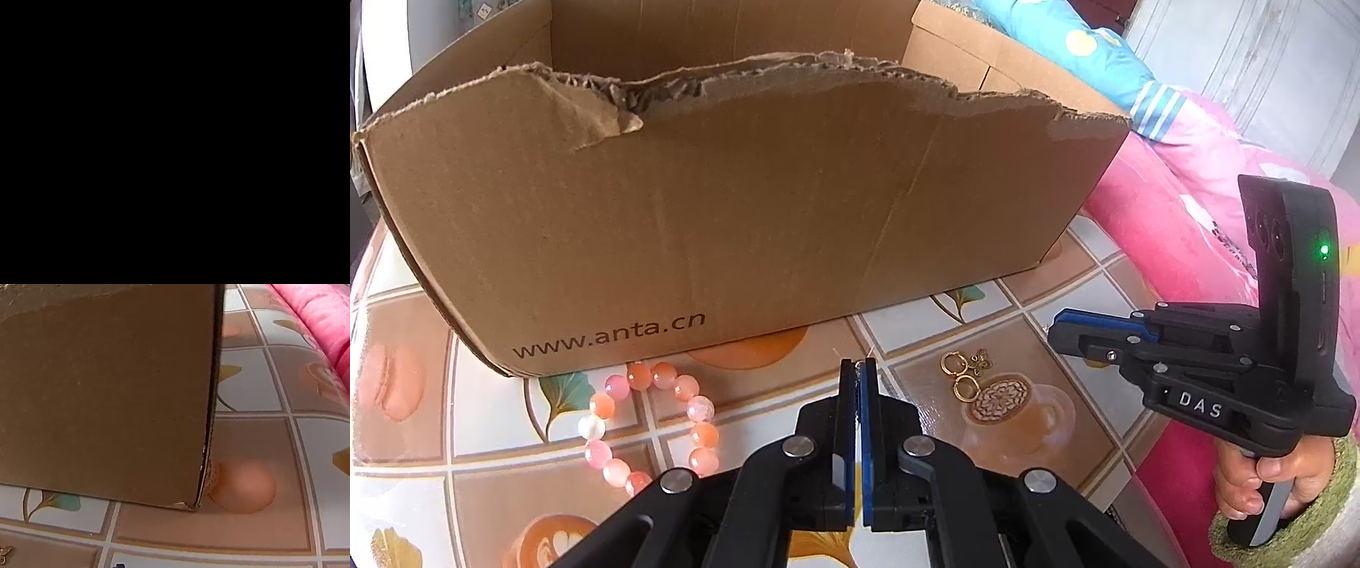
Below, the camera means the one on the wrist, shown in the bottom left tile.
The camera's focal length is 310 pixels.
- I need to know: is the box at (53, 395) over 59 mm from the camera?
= Yes
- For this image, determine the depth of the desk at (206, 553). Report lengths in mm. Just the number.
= 127
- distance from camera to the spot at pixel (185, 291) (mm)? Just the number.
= 81
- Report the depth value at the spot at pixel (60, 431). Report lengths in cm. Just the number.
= 12
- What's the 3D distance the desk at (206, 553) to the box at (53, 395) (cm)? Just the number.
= 9
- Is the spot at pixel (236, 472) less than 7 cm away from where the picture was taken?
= No
